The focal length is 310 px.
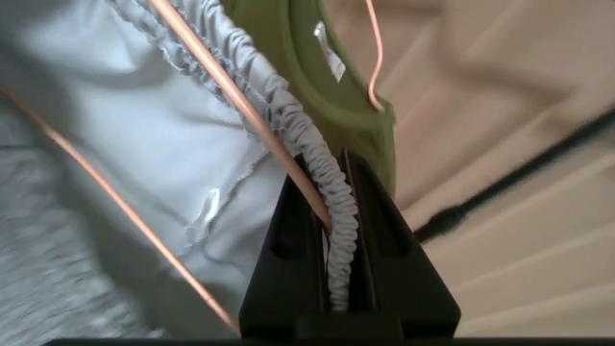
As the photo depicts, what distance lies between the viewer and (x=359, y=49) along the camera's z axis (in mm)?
514
